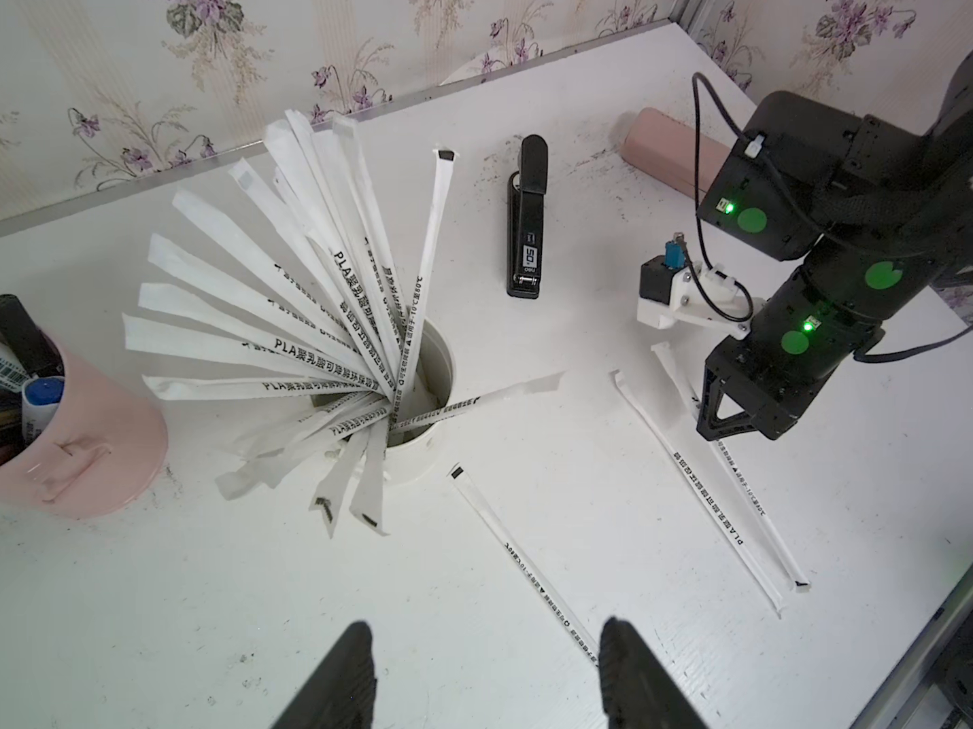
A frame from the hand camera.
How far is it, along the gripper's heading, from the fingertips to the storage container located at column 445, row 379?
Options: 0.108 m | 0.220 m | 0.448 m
0.220 m
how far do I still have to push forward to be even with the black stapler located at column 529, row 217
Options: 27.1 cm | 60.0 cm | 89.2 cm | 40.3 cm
40.3 cm
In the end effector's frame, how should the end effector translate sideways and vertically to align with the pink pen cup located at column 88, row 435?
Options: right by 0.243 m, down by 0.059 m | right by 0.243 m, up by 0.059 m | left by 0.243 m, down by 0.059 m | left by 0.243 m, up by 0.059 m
left by 0.243 m, down by 0.059 m
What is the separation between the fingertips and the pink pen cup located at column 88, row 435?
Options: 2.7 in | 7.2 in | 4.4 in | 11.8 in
11.8 in
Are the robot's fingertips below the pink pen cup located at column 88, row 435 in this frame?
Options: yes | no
yes
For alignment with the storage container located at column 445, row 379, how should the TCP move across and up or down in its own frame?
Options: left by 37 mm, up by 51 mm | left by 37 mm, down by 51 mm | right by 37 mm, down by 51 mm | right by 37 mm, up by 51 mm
left by 37 mm, down by 51 mm
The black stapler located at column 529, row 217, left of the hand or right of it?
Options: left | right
right
